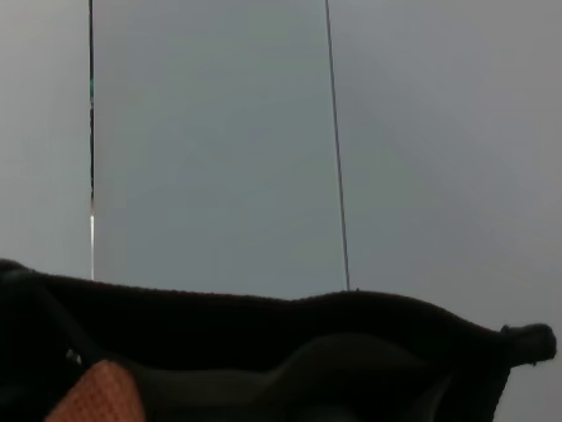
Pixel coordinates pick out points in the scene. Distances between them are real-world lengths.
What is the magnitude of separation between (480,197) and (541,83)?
9.0cm

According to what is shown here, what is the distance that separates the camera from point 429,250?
0.590m

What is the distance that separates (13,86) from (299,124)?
0.389m

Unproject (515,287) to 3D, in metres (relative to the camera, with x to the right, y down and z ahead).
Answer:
(0.161, 0.052, 0.538)

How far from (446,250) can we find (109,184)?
18.53 inches

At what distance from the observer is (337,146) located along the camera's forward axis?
2.189 ft

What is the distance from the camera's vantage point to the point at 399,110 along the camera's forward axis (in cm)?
62.4

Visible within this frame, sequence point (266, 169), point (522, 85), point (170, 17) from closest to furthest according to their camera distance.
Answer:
point (522, 85) → point (266, 169) → point (170, 17)

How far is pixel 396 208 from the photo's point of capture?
2.018 feet

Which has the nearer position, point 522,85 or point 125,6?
point 522,85

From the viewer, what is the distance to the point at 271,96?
73.1cm

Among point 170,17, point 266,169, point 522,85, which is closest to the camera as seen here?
point 522,85

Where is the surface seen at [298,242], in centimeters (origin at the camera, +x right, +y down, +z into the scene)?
(1.5, 2.8, 68.7)

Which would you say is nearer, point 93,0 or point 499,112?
point 499,112

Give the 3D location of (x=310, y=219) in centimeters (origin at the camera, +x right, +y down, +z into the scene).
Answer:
(2.6, 0.8, 67.9)

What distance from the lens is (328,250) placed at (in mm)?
661

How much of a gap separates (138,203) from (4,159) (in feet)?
0.537

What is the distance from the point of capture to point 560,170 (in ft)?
1.718

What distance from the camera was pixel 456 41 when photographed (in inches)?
23.31

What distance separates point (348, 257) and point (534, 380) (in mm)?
181

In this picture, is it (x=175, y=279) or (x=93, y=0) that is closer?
(x=175, y=279)

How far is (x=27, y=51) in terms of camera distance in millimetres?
913

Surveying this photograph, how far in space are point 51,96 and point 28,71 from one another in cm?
3.9
